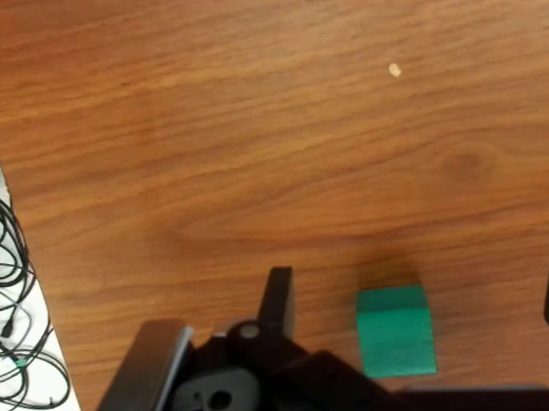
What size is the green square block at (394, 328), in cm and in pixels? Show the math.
Physical span ≈ 3.8 cm
Endpoints: (390, 287), (399, 376)
Span in the image = √((399 − 390)² + (376 − 287)²) = 89 px
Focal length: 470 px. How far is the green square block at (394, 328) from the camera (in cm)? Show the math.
Depth = focal length × physical span / span in the image = 470 × 3.8 / 89 = 20.1 cm
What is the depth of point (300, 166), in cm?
21.0
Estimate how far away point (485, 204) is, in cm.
20.5
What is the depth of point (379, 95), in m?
0.201
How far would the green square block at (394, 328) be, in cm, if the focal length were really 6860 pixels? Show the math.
Depth = focal length × physical span / span in the image = 6860 × 3.8 / 89 = 292.9 cm
